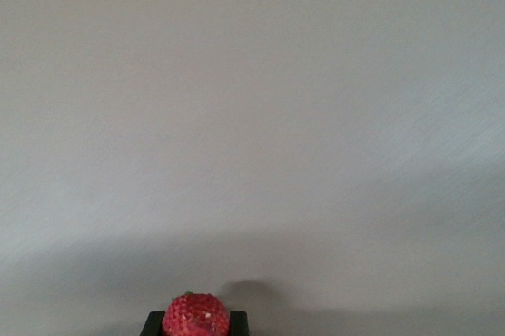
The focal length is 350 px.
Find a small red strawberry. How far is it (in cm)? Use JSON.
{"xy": [195, 321], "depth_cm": 14.0}
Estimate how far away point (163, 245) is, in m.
0.177
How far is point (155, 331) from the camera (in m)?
0.140
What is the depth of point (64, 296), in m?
0.191
